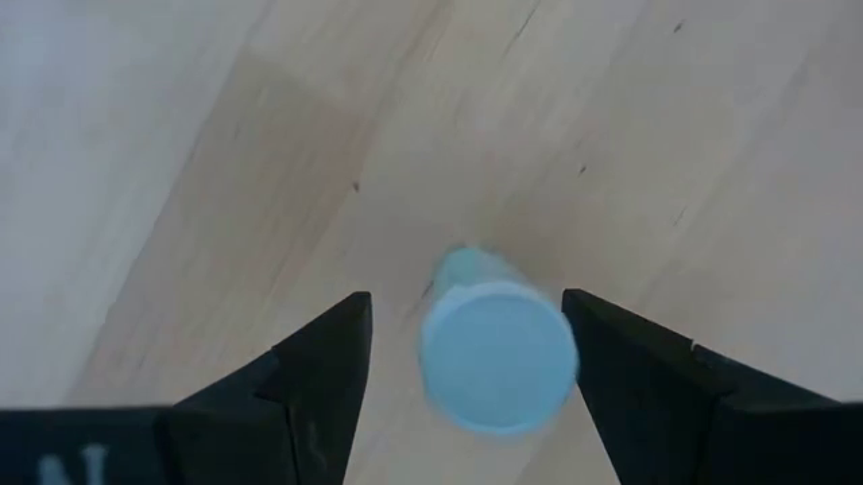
What's the depth to the pale bluish-green cap? Tell me briefly.
Answer:
Roughly 2.8in.
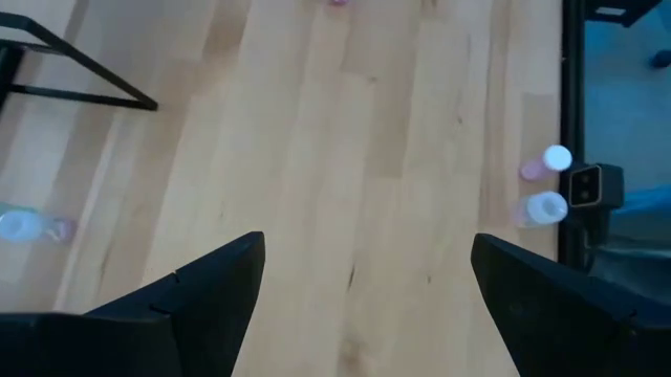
What's the depth to the bottle near (21, 224)? Tell me briefly.
Answer:
Roughly 13.6in.
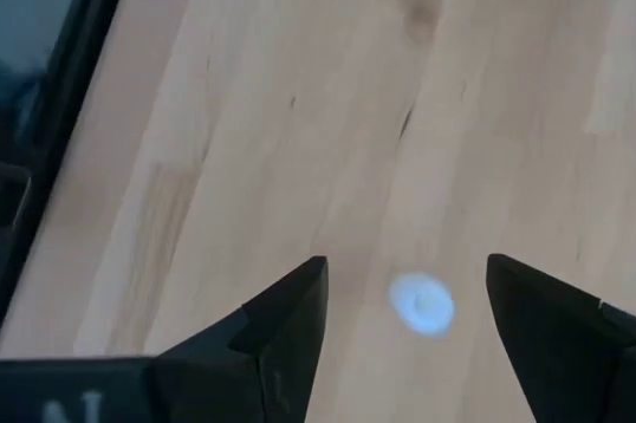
What's the depth to the cap near (422, 304)? Tell me briefly.
Answer:
Roughly 11.5in.
